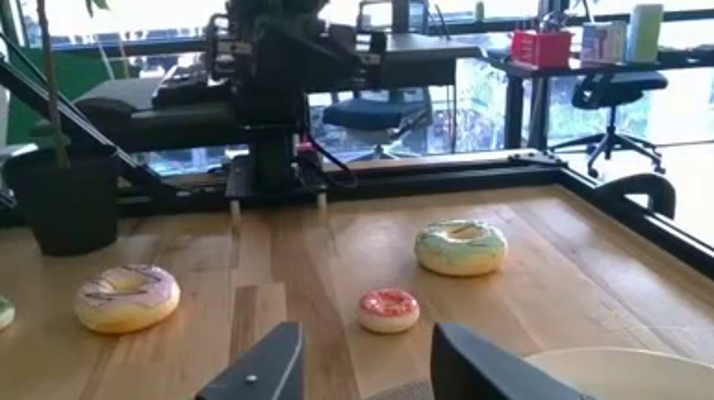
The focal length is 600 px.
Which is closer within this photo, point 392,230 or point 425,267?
point 425,267

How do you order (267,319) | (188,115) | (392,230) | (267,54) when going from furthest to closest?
1. (188,115)
2. (392,230)
3. (267,54)
4. (267,319)

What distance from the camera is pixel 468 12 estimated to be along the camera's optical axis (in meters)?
3.495

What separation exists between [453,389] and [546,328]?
0.397 metres

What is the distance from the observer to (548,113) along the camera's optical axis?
3.358 meters

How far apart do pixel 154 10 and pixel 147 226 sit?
2.886m

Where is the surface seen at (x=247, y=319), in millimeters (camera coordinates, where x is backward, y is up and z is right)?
(-486, -99, -91)

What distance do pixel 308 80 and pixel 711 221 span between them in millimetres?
2769

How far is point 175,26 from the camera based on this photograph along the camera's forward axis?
3.287 metres

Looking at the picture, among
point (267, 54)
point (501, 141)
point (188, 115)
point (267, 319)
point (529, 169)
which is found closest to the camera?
point (267, 319)

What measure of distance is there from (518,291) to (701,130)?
370.0 cm

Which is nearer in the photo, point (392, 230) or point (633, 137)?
point (392, 230)

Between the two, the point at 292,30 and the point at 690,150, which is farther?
the point at 690,150

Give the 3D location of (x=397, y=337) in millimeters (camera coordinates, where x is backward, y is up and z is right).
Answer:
(-450, -105, 30)

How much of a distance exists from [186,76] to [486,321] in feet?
3.030

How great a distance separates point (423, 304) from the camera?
1.649 ft

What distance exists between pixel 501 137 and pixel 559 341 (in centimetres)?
286.7

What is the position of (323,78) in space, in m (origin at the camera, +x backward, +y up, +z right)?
(-0.605, 0.120, -0.034)

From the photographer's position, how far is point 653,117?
3.621 m

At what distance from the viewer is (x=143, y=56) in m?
3.305

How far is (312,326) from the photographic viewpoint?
0.472 m

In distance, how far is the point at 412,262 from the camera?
23.08 inches

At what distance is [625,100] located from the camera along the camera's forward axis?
127.09 inches
